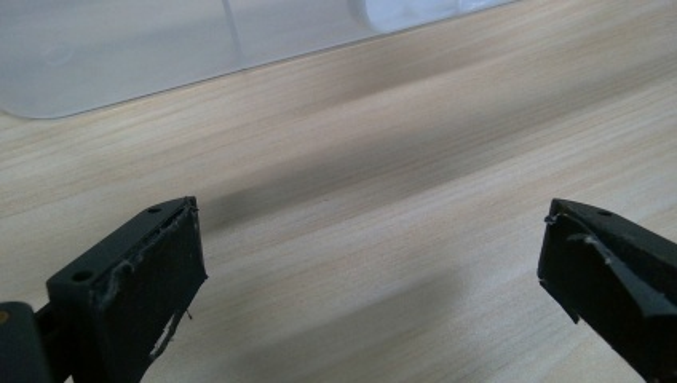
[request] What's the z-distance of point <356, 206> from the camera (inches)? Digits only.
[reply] 4.9
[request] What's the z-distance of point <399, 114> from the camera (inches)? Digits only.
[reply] 5.5
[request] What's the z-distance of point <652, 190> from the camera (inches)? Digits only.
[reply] 5.4
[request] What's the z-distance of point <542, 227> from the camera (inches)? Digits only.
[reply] 5.1
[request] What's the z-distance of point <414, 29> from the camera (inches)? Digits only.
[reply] 6.0
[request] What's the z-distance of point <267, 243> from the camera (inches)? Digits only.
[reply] 4.7
